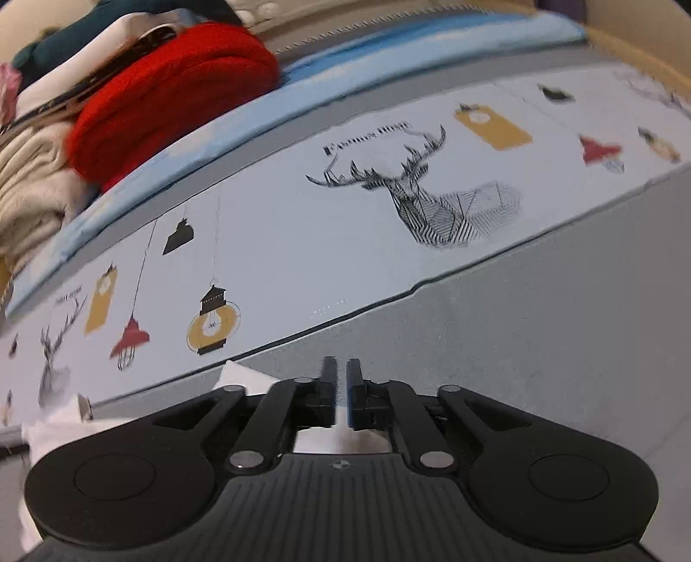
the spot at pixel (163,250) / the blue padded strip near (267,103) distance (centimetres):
37
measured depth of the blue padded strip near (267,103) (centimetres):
56
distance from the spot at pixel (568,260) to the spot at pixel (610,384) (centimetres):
11
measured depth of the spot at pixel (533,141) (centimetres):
31
